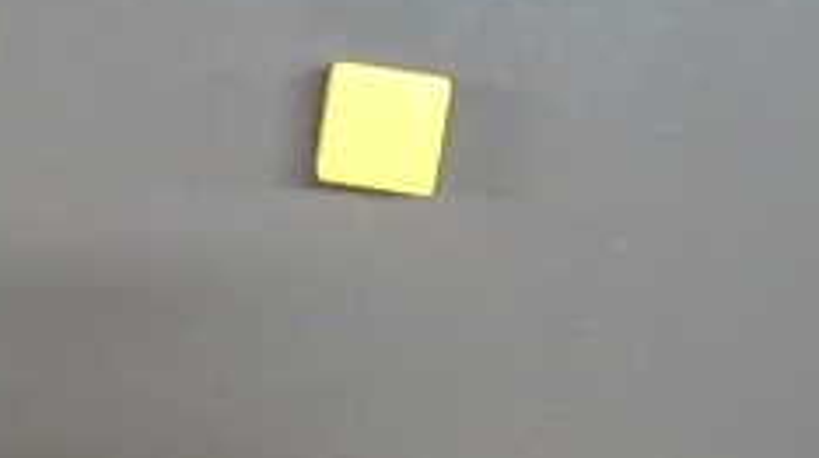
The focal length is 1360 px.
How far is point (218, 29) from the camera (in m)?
0.603
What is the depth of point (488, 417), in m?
0.637
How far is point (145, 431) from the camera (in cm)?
64.5
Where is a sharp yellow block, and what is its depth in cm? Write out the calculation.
Position in the image: (386, 117)
Opposite edges: (374, 190), (391, 69)
Size in pixels = √((391 - 374)² + (190 - 69)²) = 122 px
Actual size ≈ 5.0 cm
Depth = focal length · actual size / size in pixels = 1360 · 5.0 / 122 = 55.7 cm
